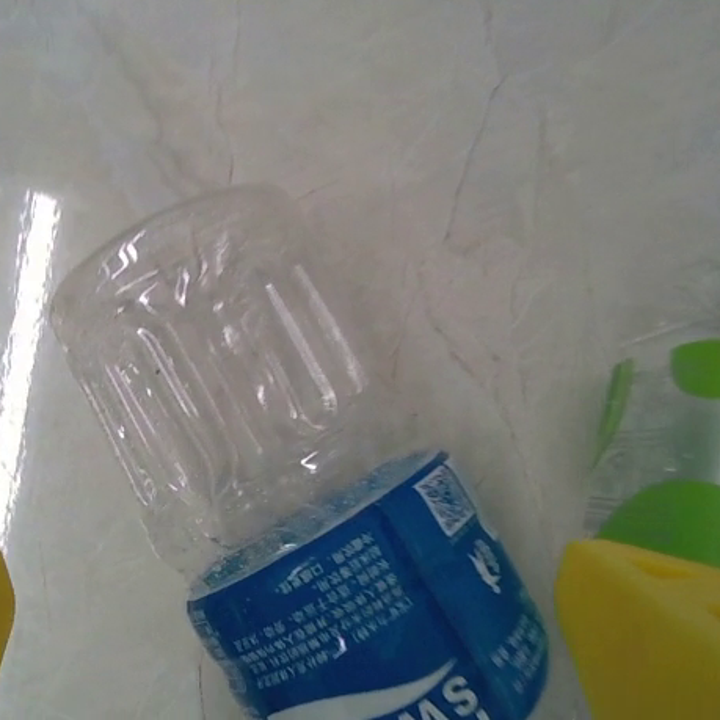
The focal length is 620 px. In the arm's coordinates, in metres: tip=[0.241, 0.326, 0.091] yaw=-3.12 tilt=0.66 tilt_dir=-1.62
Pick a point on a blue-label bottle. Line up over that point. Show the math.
Blue-label bottle: pixel (325, 596)
Going straight down, the gripper lands at: (274, 559)
Gap right in the image: about 0.009 m
Gap up in the image: about -0.006 m
Image right, in the arm's axes = (cos(yaw), sin(yaw)) = (cos(-3.12), sin(-3.12)) = (-1.000, -0.022)
Image up, in the arm's axes = (-sin(yaw), cos(yaw)) = (0.022, -1.000)
Move = gap right * image right + gap up * image up = 0.009 * (-1.000, -0.022) + (-0.006) * (0.022, -1.000) = (-0.009, 0.006) m
Target = tip + move = (0.241, 0.326) + (-0.009, 0.006) = (0.232, 0.332) m
Length of the move = sqrt((-0.009)^2 + 0.006^2) = 0.011 m
Lined up already (within 0.02 m)? 0.011 < 0.02, so yes
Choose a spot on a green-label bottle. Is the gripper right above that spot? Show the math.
Green-label bottle: pixel (694, 440)
Going straight down, the gripper lands at: (274, 559)
Gap right in the image: about 0.086 m
Gap up in the image: about 0.020 m
Image right, in the arm's axes = (cos(yaw), sin(yaw)) = (cos(-3.12), sin(-3.12)) = (-1.000, -0.022)
Image up, in the arm's axes = (-sin(yaw), cos(yaw)) = (0.022, -1.000)
Move = gap right * image right + gap up * image up = 0.086 * (-1.000, -0.022) + 0.020 * (0.022, -1.000) = (-0.086, -0.022) m
Target = tip + move = (0.241, 0.326) + (-0.086, -0.022) = (0.155, 0.304) m
Length of the move = sqrt((-0.086)^2 + (-0.022)^2) = 0.089 m
Lined up (within 0.02 m)? 0.089 >= 0.02, so no
